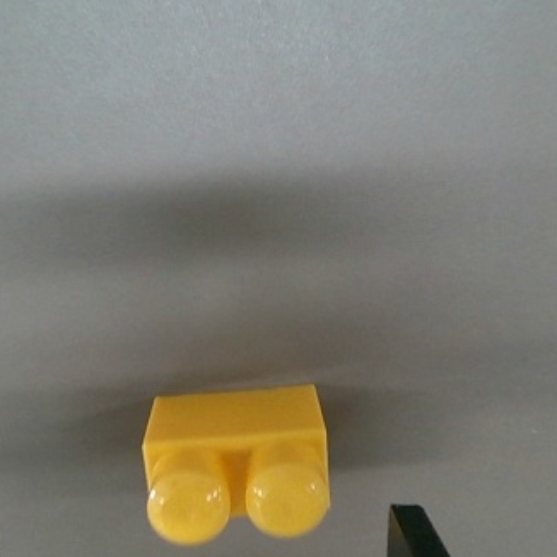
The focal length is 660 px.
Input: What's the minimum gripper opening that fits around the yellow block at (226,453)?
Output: To fit around the yellow block at (226,453), the fingers should spread 60 mm.
